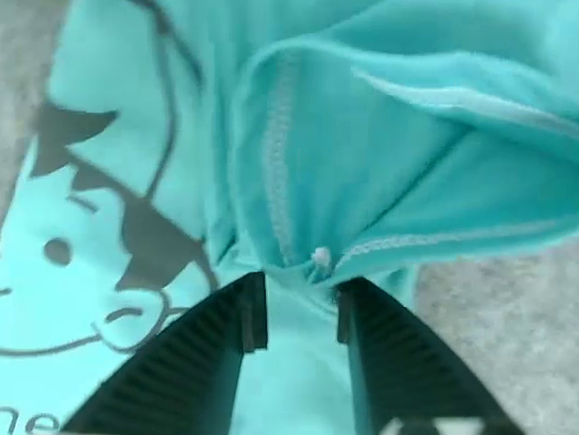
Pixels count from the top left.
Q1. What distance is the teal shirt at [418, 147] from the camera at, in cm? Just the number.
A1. 13.9

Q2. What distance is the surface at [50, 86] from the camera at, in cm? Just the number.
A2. 14.9

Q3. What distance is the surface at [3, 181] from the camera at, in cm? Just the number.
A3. 16.4

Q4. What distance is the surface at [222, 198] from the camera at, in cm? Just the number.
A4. 14.9

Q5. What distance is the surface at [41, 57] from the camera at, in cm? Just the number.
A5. 14.8

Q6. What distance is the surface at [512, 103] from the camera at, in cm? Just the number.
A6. 12.8

